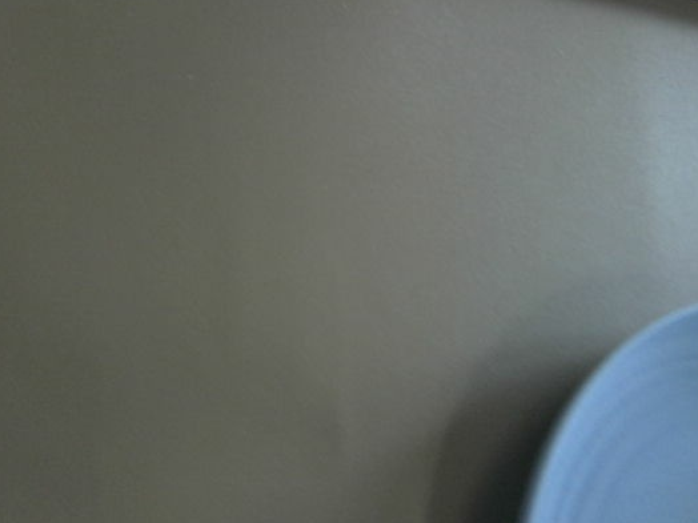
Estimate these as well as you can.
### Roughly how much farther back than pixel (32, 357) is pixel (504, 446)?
3.6 centimeters.

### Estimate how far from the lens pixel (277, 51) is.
24.9 centimeters.

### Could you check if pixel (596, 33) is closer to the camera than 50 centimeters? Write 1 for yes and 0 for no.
1

